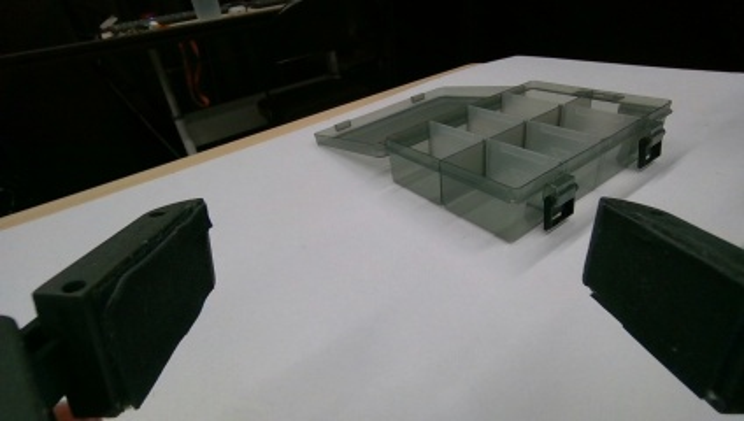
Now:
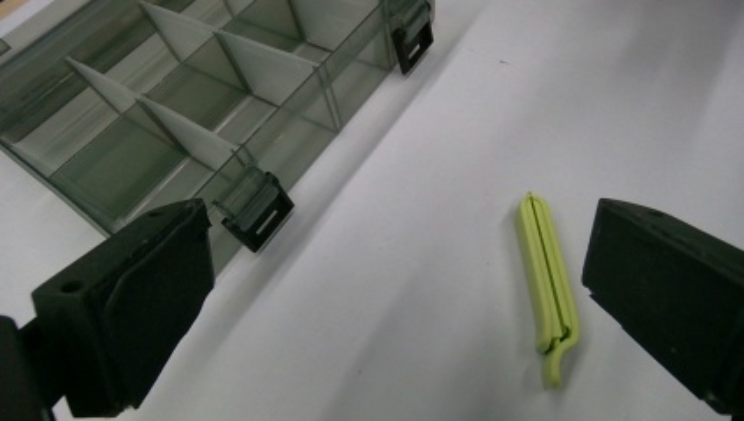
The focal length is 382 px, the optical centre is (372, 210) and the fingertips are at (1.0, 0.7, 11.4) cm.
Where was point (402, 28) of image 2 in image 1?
[649, 137]
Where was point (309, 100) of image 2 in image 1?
[594, 156]
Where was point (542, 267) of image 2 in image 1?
out of view
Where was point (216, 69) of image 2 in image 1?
[515, 141]
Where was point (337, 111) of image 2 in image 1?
[598, 174]
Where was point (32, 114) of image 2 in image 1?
[411, 138]
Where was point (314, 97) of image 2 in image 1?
[596, 156]
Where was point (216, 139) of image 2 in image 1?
[546, 157]
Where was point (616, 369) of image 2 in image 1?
out of view
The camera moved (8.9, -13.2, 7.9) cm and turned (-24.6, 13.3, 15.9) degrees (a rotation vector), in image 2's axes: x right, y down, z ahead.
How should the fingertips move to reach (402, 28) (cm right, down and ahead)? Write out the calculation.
In image 1: (649, 137)
Lens distortion: small
With the camera's turn undone = (649, 137) rotated by (24.6, -13.3, -15.9) degrees = (522, -110)
Parallax in y = -110 − 28 = -138 px
Pixels from centre = -110 − 210 = -320 px
Depth = (focal length × move down − pixels from centre × move ahead) ÷ parallax = (382 × (-13.2) − (-320) × 7.9) ÷ (-138) = (-5042.4 − (-2528)) ÷ (-138) = -2514.4 ÷ (-138) = 18.2 cm
Right of the camera = (x − centre x) × depth ÷ focal length = (402 − 372) × 18.2 ÷ 382 = 1.4 cm
Down from the camera = (y − centre y) × depth ÷ focal length = (28 − 210) × 18.2 ÷ 382 = -8.7 cm
From the fingertips = (right, down, depth) − fingertips = (1.4, -8.7, 18.2) − (1.0, 0.7, 11.4) = (0.4, -9.4, 6.8) cm
Would the fingertips close on that exact spot? no
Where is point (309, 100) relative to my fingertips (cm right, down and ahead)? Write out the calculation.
In image 1: (594, 156)
Lens distortion: small
With the camera's turn undone = (594, 156) rotated by (24.6, -13.3, -15.9) degrees = (470, -74)
Parallax in y = -74 − 100 = -174 px
Pixels from centre = -74 − 210 = -284 px
Depth = (focal length × move down − pixels from centre × move ahead) ÷ parallax = (382 × (-13.2) − (-284) × 7.9) ÷ (-174) = (-5042.4 − (-2243.6)) ÷ (-174) = -2798.8 ÷ (-174) = 16.1 cm
Right of the camera = (x − centre x) × depth ÷ focal length = (309 − 372) × 16.1 ÷ 382 = -2.7 cm
Down from the camera = (y − centre y) × depth ÷ focal length = (100 − 210) × 16.1 ÷ 382 = -4.6 cm
From the fingertips = (right, down, depth) − fingertips = (-2.7, -4.6, 16.1) − (1.0, 0.7, 11.4) = (-3.7, -5.3, 4.7) cm
Would the fingertips close on that exact spot? no
